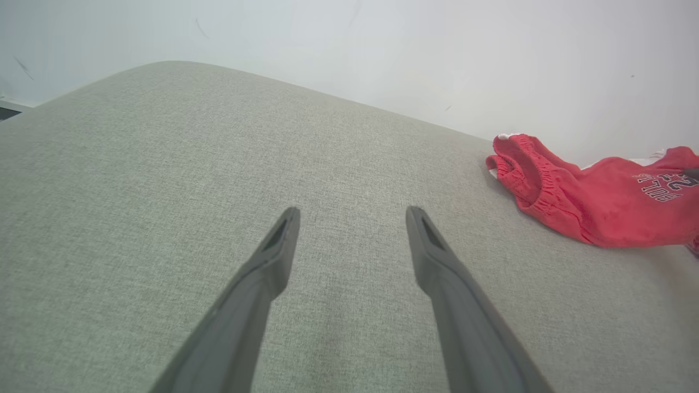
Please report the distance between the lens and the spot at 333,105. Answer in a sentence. It's about 40 cm away.
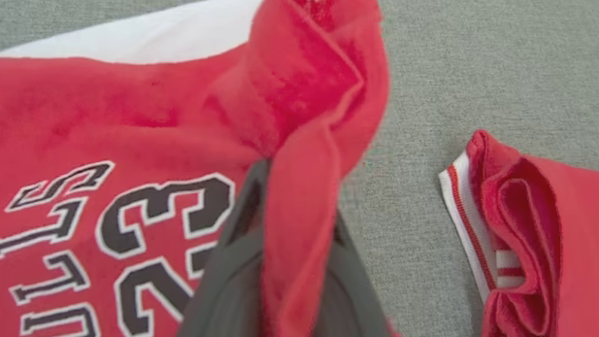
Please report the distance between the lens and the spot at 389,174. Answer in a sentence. It's about 21 cm away.
